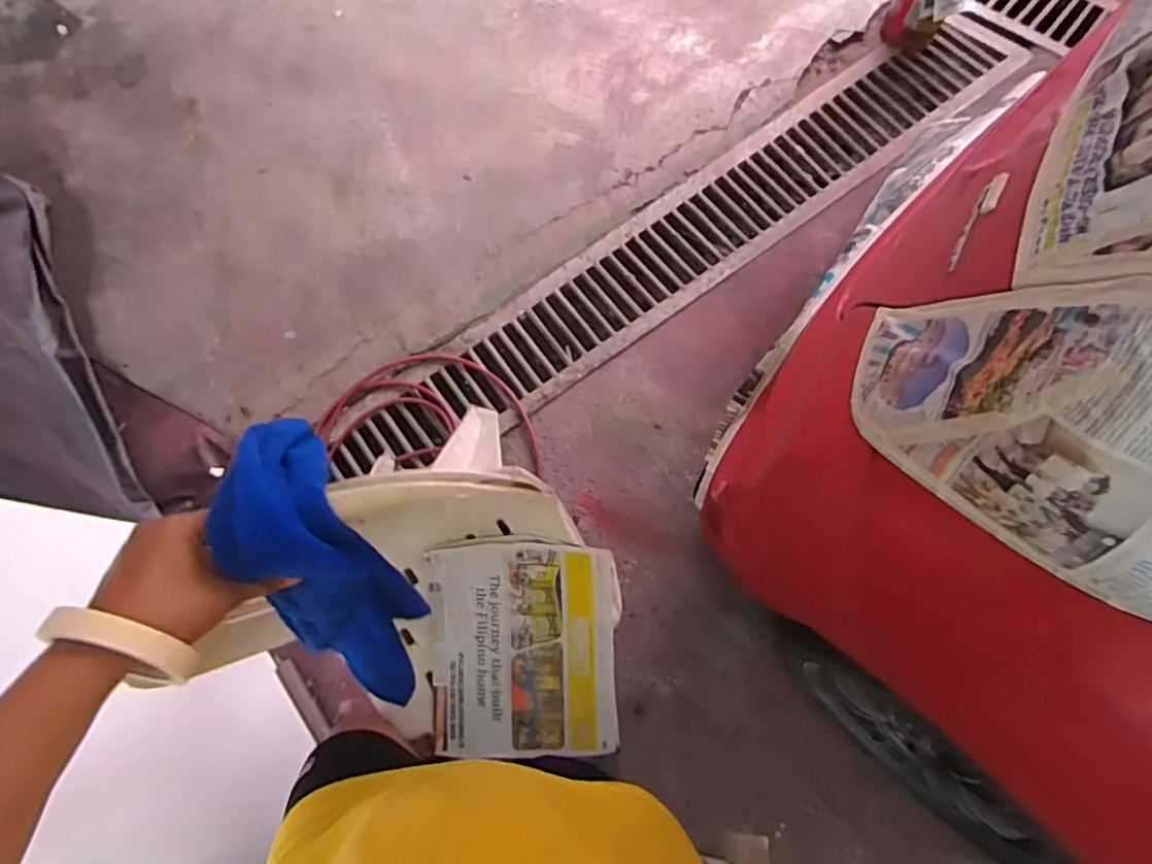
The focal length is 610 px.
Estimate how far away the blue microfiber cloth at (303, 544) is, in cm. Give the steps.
Endpoints: (238, 444), (407, 704)
Real size ~ 29.6 cm
Apparent size = sqrt((407 - 238)**2 + (704 - 444)**2) = 310 px
Depth = focal length * real size / apparent size = 610 * 29.6 / 310 = 58.2 cm
